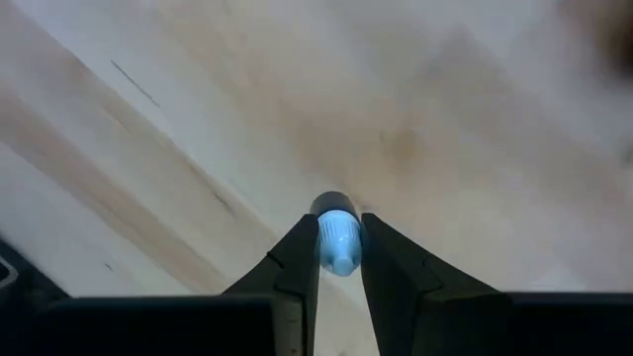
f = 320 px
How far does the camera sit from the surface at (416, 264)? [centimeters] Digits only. 7.0
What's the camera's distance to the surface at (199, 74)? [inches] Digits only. 6.5
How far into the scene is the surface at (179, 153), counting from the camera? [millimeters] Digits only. 179
